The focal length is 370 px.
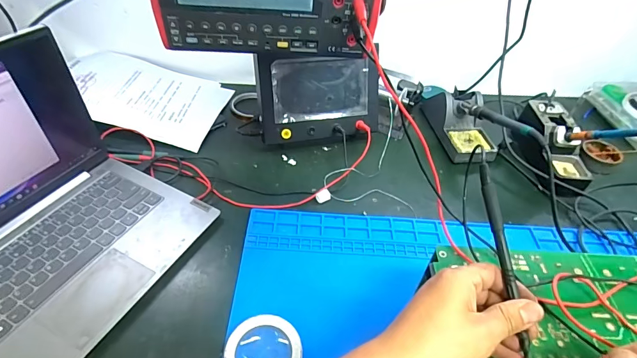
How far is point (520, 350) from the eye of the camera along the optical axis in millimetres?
289

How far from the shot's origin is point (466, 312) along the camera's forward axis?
269 millimetres

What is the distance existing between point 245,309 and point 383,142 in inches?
14.78

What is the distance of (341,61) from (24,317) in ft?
1.76

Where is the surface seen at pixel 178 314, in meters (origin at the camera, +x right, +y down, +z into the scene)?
(-0.161, 0.156, 0.429)

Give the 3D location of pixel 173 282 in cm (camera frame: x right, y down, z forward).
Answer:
(-17.7, 12.6, 45.6)

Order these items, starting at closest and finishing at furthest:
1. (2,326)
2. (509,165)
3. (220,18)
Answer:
(220,18), (2,326), (509,165)

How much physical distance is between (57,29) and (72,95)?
34.6cm

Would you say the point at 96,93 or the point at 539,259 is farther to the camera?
the point at 96,93

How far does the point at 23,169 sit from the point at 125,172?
0.398 ft

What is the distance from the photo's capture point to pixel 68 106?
507 mm

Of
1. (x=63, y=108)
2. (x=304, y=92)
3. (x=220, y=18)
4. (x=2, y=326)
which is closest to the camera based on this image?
(x=220, y=18)

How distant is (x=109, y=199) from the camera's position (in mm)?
530

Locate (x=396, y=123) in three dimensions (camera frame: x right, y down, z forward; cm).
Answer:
(14.9, -10.6, 71.6)

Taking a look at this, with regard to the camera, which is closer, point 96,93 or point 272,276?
point 272,276

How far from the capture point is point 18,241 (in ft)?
1.54

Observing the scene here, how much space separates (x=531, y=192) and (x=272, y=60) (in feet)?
1.66

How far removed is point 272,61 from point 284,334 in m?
0.39

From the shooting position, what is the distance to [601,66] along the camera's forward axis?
1066 millimetres

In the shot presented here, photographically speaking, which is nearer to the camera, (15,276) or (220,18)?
(220,18)

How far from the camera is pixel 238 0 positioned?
1.162 ft

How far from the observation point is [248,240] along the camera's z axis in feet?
1.68

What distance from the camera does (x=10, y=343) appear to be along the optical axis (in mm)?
384
